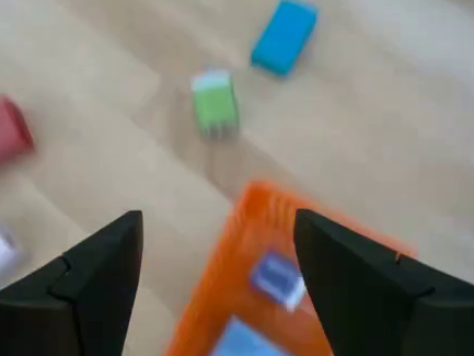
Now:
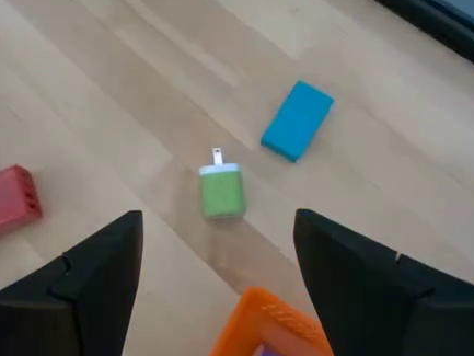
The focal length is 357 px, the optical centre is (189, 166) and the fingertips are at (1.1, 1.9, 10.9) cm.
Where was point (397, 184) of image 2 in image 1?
[386, 91]
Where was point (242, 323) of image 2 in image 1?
[241, 229]
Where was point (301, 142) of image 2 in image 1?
[290, 57]
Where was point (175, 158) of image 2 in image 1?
[166, 81]
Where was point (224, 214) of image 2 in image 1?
[219, 132]
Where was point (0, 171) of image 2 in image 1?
out of view
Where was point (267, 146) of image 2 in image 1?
[257, 63]
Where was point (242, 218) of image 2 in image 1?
[236, 134]
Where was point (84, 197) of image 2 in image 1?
[78, 127]
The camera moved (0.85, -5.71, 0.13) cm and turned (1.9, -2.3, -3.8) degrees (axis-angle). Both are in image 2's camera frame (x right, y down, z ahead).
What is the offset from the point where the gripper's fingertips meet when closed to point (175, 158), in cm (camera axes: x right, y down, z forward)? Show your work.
Match in image 1: (166, 81)
Lens distortion: small
With the camera's turn undone = (166, 81) rotated by (-1.9, 2.3, 3.8) degrees = (186, 93)
Disparity in y = 93 - 158 = -65 px
Pixels from centre = 93 - 166 = -73 px
Depth = (focal length × move down - pixels from centre × move ahead) / disparity = (357 × (-5.71) - (-73) × 0.13) / (-65) = (-2038.47 - (-9.49)) / (-65) = -2028.98 / (-65) = 31.2 cm
Right of the camera = (x - centre x) × depth / focal length = (175 - 189) × 31.2 / 357 = -1.2 cm
Down from the camera = (y - centre y) × depth / focal length = (158 - 166) × 31.2 / 357 = -0.7 cm
Offset = (right, down, depth) - fingertips = (-1.2, -0.7, 31.2) - (1.1, 1.9, 10.9) = (-2.3, -2.6, 20.3) cm
Between the fingers? no
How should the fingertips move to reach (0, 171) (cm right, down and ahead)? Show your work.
Match in image 1: out of view, so can't triangulate
Depth by eye ≈ 29.1 cm
Right of the camera = (x - centre x) × depth / focal length = (0 - 189) × 29.1 / 357 = -15.4 cm
Down from the camera = (y - centre y) × depth / focal length = (171 - 166) × 29.1 / 357 = 0.4 cm
Offset = (right, down, depth) - fingertips = (-15.4, 0.4, 29.1) - (1.1, 1.9, 10.9) = (-16.5, -1.5, 18.2) cm
Between the fingers? no
